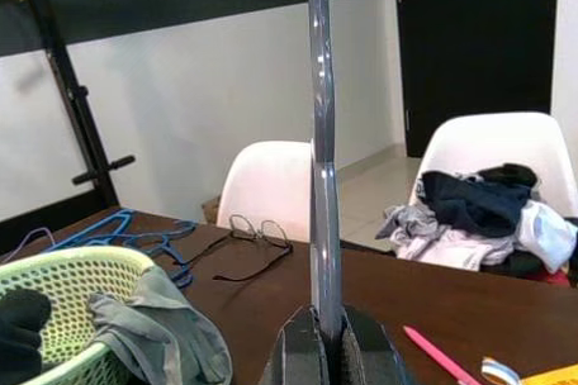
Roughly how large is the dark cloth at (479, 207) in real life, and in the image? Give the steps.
Physical span ≈ 18.5 cm
Edge pixels: (424, 198), (520, 214)
Apparent span = √((520 - 424)² + (214 - 198)²) = 97 px
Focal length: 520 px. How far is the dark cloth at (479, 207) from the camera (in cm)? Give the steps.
Depth = focal length × physical span / apparent span = 520 × 18.5 / 97 = 99.2 cm
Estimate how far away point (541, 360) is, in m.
0.46
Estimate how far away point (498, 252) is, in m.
0.89
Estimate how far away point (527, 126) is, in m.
1.05
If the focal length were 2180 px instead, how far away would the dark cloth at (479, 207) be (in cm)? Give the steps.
Depth = focal length × physical span / apparent span = 2180 × 18.5 / 97 = 415.8 cm
